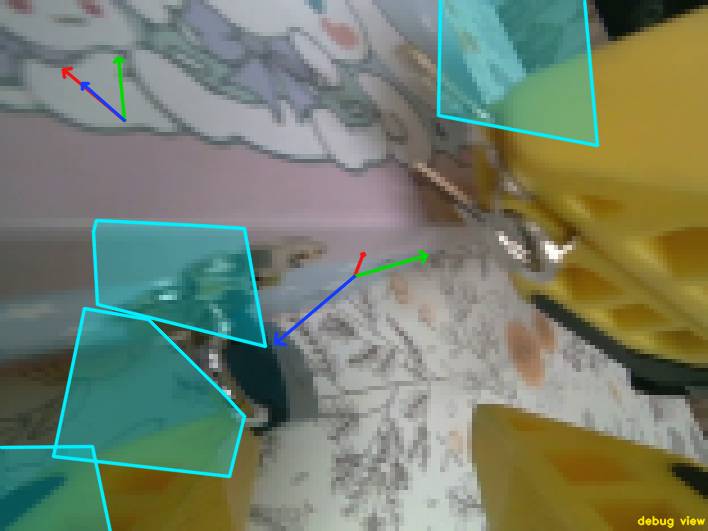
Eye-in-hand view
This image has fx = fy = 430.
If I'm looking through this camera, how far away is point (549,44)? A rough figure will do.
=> Somewhere near 0.60 meters.
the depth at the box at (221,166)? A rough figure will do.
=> Roughly 0.05 meters from the viewpoint.
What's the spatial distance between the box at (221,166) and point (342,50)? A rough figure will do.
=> My estimate is 0.04 meters.
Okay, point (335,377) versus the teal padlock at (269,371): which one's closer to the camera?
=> Looks like the teal padlock at (269,371).
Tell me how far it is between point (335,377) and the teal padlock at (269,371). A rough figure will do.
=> They're about 0.06 meters apart.
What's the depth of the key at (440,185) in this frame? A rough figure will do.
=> 0.08 meters.
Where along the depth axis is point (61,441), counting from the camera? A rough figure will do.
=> The camera is 0.09 meters from point (61,441).
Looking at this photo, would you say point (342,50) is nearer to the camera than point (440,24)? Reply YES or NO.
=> YES.
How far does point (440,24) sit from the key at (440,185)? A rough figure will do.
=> They're about 0.07 meters apart.
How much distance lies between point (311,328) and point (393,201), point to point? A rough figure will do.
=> About 0.09 meters, straight-line.
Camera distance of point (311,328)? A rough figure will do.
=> It's roughly 0.15 meters from the lens.
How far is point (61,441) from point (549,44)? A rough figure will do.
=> Around 0.70 meters, point to point.
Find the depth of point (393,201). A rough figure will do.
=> 0.07 meters or so.
